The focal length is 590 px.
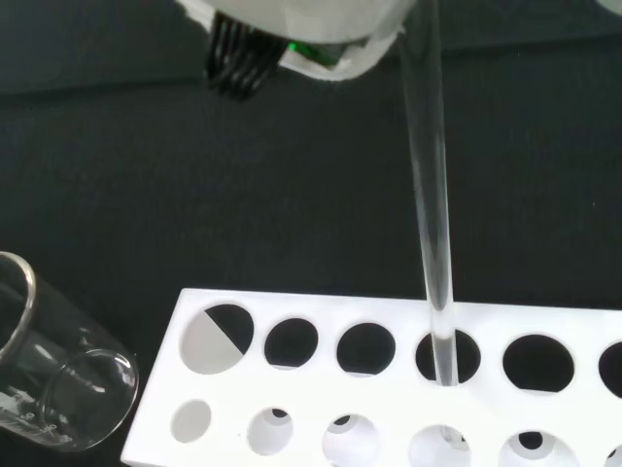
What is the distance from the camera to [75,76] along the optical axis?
0.537 m

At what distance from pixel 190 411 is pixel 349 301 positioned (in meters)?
0.072

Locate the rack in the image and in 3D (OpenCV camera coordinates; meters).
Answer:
(291, 390), at (-0.008, 0.055, 0.210)

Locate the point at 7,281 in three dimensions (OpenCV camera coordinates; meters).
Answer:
(-0.148, 0.023, 0.289)

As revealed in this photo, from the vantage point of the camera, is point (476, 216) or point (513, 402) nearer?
point (513, 402)

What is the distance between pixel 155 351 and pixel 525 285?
0.686ft

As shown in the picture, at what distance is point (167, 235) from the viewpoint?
1.303 ft

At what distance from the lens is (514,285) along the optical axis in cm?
31.4

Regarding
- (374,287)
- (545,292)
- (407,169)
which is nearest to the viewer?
(545,292)

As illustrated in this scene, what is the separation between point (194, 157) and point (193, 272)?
10.2 cm

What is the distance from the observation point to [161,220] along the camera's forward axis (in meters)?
0.407

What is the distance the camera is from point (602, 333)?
0.194 m

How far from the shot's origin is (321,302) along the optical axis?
0.739 feet

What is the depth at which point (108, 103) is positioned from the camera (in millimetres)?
500

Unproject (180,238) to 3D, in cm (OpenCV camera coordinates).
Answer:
(-8.8, 0.3, 39.3)

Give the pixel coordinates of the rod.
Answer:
[431, 223]

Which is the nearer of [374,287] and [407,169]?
[374,287]

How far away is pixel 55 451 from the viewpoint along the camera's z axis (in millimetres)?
324

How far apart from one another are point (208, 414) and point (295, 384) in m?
0.040
